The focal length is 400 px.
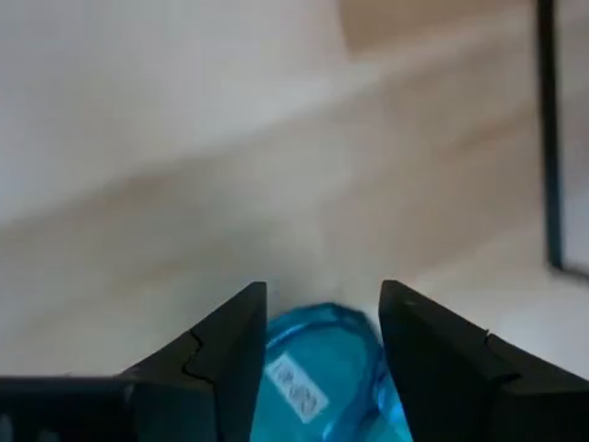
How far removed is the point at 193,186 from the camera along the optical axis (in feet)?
0.42

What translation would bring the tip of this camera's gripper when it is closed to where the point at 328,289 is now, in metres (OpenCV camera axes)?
(0.006, 0.007, 0.050)

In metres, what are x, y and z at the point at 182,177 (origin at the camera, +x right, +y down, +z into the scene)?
(-0.036, -0.014, 0.126)

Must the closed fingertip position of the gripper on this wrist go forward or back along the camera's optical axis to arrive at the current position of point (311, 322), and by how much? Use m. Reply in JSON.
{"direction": "forward", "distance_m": 0.039}

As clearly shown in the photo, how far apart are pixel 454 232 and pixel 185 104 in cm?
13.1

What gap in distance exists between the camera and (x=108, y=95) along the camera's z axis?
11.3 centimetres

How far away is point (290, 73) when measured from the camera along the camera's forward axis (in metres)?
0.14

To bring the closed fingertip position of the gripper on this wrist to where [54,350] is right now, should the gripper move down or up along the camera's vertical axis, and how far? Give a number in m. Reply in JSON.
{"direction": "down", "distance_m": 0.019}

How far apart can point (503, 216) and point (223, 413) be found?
181mm

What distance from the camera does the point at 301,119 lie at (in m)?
0.14

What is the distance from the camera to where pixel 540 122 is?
197 mm

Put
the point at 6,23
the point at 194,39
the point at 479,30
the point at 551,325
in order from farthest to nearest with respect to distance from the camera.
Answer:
the point at 551,325 → the point at 479,30 → the point at 194,39 → the point at 6,23

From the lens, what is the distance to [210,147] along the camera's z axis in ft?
0.42

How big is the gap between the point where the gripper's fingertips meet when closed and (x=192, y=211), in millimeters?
51

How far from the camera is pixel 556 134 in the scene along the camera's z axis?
20.4cm

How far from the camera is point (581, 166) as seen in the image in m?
0.22

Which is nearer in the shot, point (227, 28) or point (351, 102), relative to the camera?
point (227, 28)

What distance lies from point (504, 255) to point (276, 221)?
0.427 ft

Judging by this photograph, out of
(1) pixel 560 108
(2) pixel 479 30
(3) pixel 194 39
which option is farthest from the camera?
(1) pixel 560 108

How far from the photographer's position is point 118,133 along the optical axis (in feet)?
0.38

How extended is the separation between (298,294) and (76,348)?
0.255 feet

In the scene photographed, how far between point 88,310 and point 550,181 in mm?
221

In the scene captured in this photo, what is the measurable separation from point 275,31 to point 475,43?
9.2cm

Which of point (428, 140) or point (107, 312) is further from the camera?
point (428, 140)

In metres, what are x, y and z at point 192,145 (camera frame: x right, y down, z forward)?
(-0.033, -0.024, 0.125)

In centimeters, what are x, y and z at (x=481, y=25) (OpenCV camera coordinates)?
(7.9, -8.2, 16.9)

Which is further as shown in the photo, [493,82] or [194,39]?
[493,82]
